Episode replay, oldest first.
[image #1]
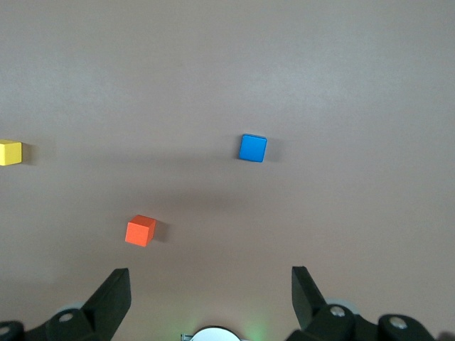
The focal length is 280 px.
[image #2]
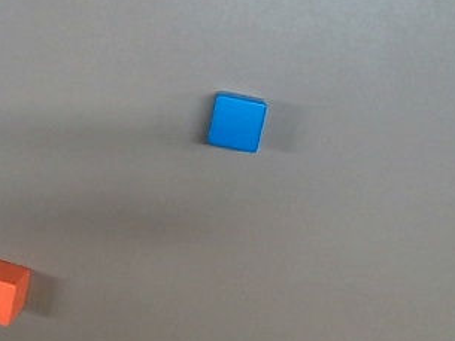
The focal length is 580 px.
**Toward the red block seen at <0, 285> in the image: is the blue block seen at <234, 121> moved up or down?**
Down.

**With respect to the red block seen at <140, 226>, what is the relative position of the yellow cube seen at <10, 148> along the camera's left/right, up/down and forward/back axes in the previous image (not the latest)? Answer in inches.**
11.9 in to the left, then 6.9 in up, then 0.3 in forward.

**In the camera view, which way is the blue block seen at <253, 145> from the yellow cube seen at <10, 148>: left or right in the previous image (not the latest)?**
Right.

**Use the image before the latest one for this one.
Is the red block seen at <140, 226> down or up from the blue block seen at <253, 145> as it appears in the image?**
Down.

